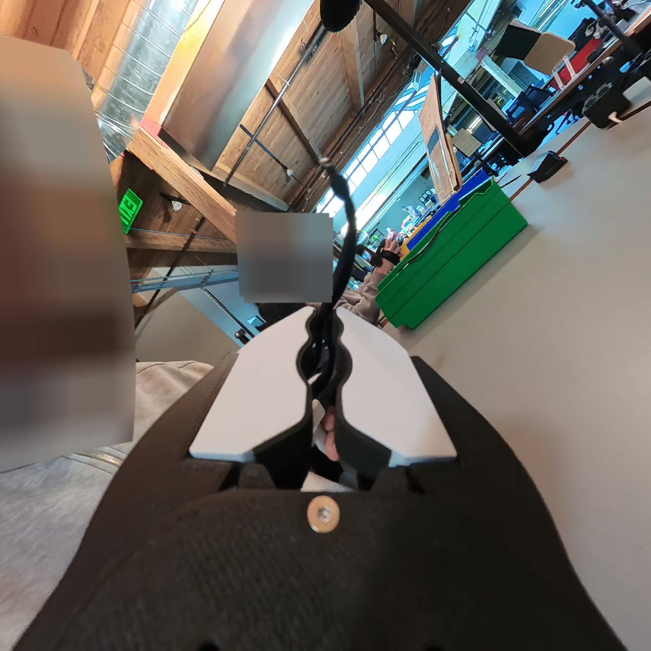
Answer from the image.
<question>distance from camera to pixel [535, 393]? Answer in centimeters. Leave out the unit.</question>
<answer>19.7</answer>
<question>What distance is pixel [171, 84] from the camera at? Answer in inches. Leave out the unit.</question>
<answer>80.4</answer>
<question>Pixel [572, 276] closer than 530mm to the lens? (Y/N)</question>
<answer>Y</answer>
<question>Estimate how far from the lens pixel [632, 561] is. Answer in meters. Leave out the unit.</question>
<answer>0.104</answer>
